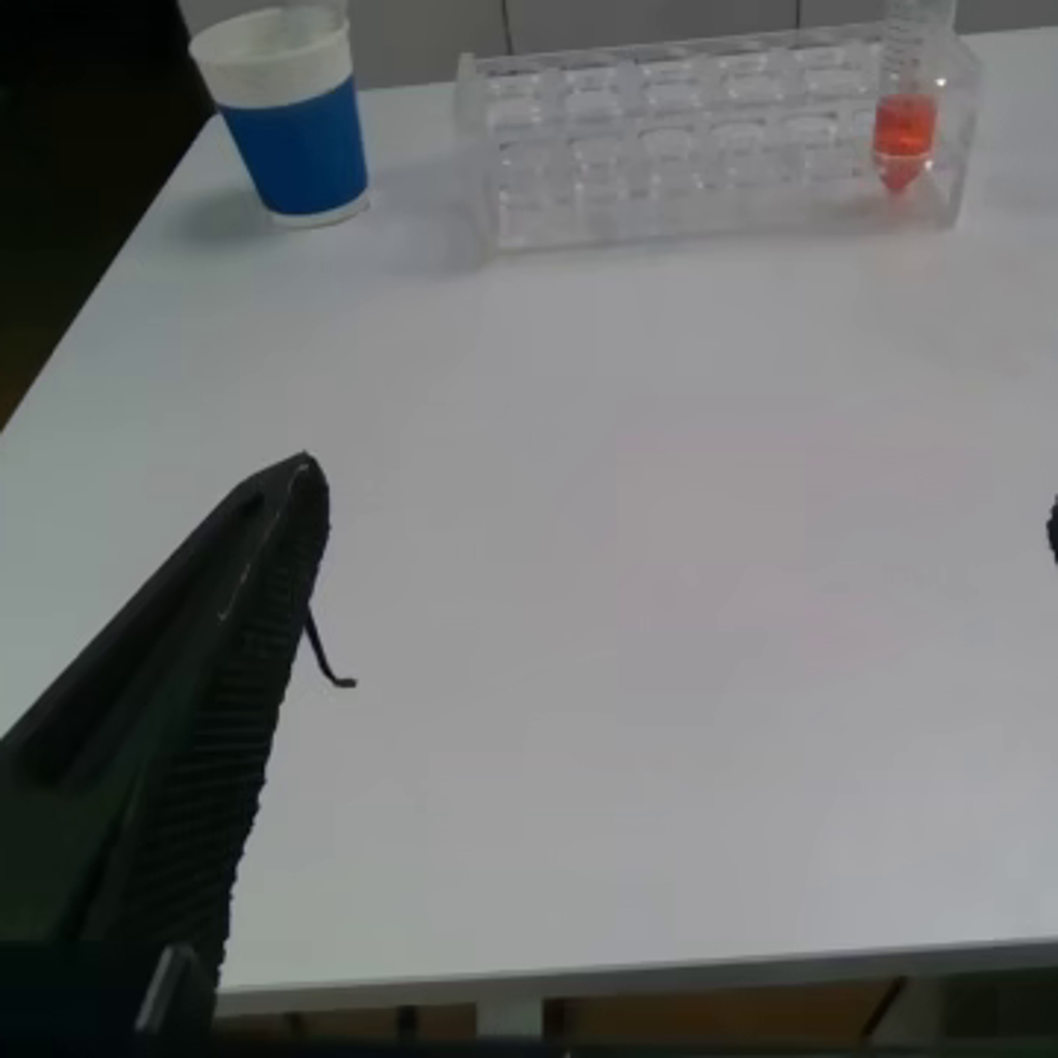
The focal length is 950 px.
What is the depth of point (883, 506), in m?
0.335
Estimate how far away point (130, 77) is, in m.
2.805
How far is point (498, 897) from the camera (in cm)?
25.2
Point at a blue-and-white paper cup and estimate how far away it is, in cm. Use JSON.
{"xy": [274, 54], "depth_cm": 48.7}
